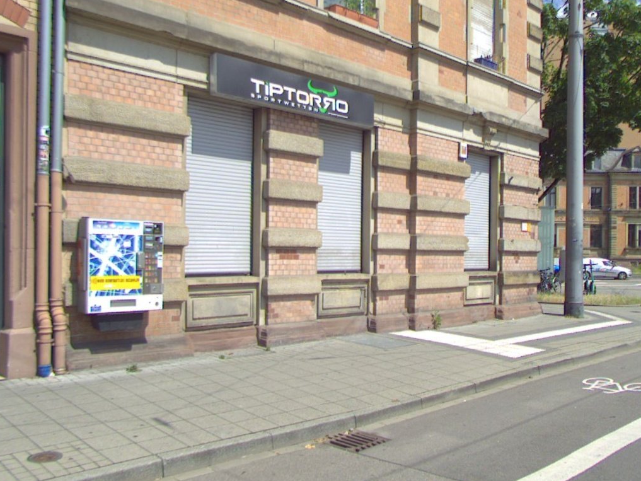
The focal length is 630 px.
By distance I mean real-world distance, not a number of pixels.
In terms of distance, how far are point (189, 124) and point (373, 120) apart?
3.14 meters

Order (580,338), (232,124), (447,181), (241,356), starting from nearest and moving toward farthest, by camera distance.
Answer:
(241,356) < (232,124) < (580,338) < (447,181)

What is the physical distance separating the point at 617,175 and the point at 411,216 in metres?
67.1

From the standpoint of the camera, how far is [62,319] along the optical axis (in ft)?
22.4

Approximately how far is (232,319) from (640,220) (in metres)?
71.4

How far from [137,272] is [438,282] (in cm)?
588

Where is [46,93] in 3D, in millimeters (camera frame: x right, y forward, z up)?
(-2930, 6819, 1512)

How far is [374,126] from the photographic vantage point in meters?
10.6

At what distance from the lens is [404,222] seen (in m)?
11.0

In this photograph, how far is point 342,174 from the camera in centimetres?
1035

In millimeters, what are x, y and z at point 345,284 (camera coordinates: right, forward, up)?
(419, 10155, -690)

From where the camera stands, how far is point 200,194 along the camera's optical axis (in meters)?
8.53

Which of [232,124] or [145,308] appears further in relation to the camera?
[232,124]

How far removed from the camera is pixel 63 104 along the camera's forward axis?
22.8ft

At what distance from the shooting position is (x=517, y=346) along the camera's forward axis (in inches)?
369

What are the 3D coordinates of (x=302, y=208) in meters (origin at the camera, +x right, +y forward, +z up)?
(-0.26, 9.45, 0.46)

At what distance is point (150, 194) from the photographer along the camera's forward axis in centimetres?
777

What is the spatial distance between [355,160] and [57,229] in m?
5.19

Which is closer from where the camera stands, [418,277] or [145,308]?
[145,308]

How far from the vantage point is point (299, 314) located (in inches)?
367

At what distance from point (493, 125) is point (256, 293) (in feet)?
20.6

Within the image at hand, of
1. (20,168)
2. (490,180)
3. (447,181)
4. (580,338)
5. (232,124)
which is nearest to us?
(20,168)

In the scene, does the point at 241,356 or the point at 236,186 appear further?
the point at 236,186
